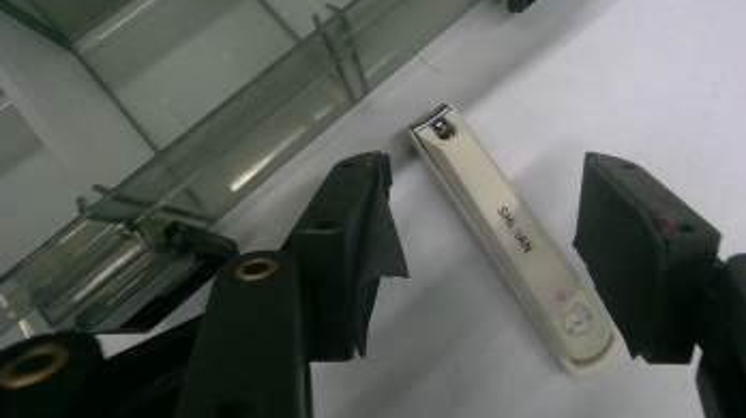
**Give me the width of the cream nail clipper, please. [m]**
0.014 meters.

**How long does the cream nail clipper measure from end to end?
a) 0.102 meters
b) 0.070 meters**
b

